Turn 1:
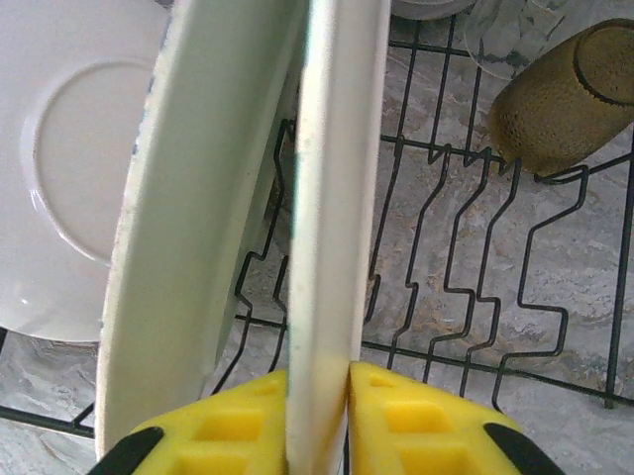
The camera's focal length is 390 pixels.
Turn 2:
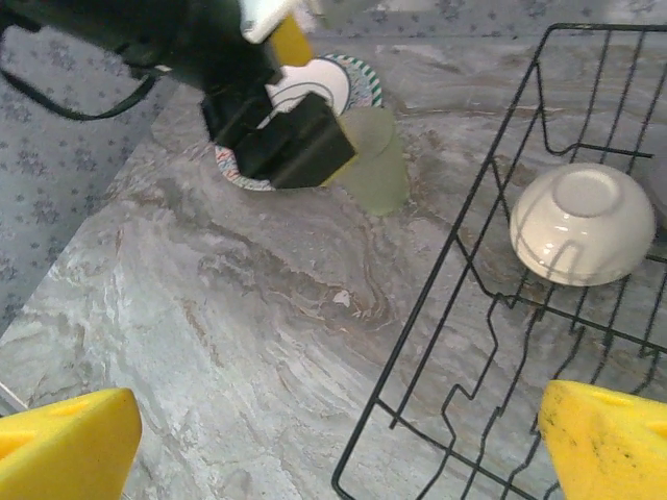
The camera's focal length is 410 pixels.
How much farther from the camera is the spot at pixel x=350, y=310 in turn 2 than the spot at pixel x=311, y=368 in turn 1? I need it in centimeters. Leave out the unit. 39.1
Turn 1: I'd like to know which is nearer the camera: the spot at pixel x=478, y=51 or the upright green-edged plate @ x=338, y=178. upright green-edged plate @ x=338, y=178
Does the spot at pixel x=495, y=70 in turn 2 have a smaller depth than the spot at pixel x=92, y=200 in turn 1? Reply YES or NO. NO
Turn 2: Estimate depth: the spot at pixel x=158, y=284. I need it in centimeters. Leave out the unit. 57.4
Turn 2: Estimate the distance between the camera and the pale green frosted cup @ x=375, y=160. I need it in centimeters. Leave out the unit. 39.6
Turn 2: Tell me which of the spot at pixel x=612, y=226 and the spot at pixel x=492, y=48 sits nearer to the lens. spot at pixel x=612, y=226
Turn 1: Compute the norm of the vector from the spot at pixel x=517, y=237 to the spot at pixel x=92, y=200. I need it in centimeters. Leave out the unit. 28.1
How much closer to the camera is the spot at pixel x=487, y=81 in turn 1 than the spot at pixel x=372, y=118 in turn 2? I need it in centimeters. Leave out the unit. 10.4
